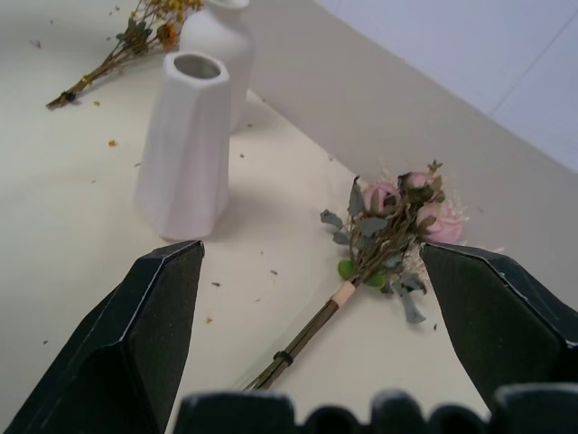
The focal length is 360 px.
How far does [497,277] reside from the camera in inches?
2.82

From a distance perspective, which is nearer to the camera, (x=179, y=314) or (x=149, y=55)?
(x=179, y=314)

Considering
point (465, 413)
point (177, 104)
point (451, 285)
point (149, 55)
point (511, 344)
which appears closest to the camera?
point (465, 413)

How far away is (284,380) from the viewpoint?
0.880 ft

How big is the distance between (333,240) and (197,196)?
13.6cm

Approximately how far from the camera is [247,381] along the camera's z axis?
0.260m

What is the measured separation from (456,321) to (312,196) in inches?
12.84

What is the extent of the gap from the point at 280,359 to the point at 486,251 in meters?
0.211

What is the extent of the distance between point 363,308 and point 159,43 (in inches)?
16.91

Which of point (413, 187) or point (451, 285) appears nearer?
point (451, 285)

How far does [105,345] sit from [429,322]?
1.118 feet

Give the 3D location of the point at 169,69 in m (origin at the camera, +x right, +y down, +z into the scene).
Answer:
(-0.074, -0.092, 0.224)

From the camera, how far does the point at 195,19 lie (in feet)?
1.124

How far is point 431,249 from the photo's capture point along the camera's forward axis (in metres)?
0.100

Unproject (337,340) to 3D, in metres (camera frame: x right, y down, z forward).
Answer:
(0.043, 0.106, 0.303)

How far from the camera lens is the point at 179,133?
0.245 meters

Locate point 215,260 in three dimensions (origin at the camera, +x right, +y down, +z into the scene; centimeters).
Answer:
(-6.2, 4.0, 31.6)

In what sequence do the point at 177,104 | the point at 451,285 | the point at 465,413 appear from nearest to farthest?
the point at 465,413, the point at 451,285, the point at 177,104

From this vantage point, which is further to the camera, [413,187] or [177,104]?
[413,187]

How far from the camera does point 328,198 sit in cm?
41.4

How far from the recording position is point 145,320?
0.064 metres

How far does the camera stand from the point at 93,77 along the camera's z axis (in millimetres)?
408

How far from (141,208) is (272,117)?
9.36 inches
